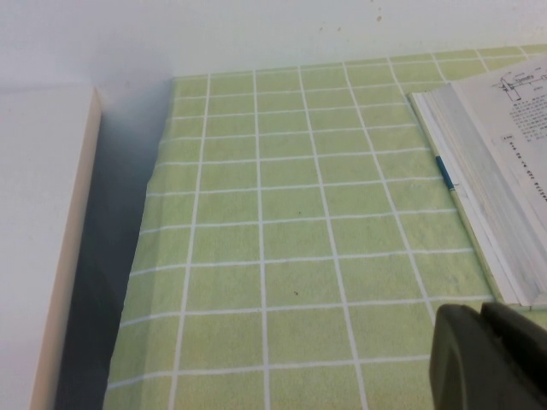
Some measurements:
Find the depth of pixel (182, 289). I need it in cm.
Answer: 32.8 cm
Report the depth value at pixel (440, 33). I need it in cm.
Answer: 58.1 cm
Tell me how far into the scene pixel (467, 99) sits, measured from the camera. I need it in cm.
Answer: 47.9 cm
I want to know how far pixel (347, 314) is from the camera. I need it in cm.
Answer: 30.6 cm
